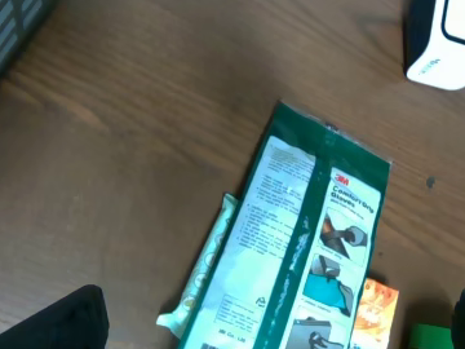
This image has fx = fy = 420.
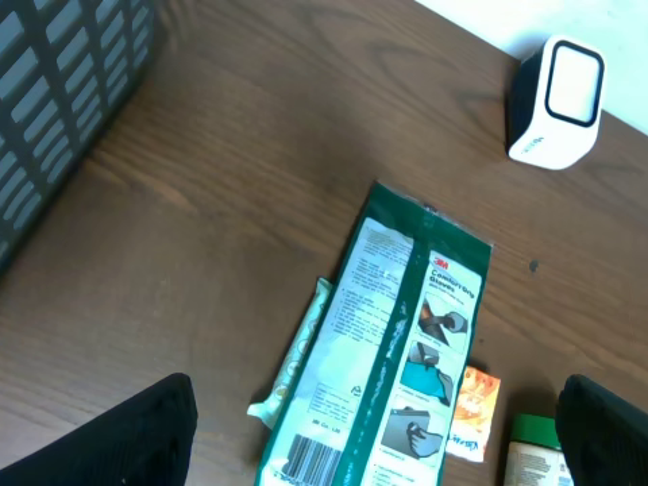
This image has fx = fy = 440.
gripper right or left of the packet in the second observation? Left.
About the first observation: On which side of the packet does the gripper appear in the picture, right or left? Left.
